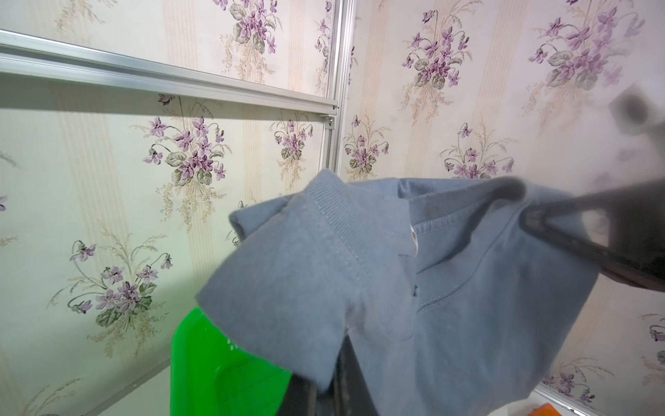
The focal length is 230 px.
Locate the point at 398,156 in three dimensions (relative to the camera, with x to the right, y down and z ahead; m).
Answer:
(0.161, -0.103, 0.532)

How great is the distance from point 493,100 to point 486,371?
1.403ft

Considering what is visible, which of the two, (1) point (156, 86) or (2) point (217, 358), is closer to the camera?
(1) point (156, 86)

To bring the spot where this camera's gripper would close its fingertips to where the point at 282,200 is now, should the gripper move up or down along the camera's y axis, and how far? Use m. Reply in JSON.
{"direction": "up", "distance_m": 0.052}

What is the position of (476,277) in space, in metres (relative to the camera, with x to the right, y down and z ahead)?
(0.108, 0.050, 0.170)

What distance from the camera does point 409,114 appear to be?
0.502 metres

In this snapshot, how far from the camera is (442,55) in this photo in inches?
17.77

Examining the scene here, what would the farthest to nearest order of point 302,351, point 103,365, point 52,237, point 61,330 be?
point 103,365
point 61,330
point 52,237
point 302,351

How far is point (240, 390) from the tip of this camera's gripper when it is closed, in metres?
0.332

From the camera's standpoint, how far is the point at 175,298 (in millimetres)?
379

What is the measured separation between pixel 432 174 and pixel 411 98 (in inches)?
6.14

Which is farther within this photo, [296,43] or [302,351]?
[296,43]

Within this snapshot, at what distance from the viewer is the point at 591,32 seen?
344 mm

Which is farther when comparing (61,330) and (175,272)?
(175,272)

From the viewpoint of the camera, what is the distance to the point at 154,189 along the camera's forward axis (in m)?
0.323

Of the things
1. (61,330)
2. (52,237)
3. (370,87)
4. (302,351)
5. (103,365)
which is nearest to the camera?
(302,351)

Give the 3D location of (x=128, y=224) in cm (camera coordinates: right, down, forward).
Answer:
(-26.4, 2.3, 30.7)

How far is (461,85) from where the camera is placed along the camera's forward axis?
443 mm

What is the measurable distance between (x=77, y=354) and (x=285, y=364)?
0.401 m

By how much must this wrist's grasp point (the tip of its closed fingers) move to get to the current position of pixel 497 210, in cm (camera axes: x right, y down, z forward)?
(12.4, -4.7, 7.6)

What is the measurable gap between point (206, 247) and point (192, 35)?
0.300 metres

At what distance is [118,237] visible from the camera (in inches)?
11.89

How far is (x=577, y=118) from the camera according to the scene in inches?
14.46

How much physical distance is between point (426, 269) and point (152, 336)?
0.418 m

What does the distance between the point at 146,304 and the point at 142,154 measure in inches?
8.08

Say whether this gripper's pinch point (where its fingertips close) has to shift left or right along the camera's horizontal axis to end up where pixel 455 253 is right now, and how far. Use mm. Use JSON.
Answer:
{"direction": "right", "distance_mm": 91}

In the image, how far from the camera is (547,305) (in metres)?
0.171
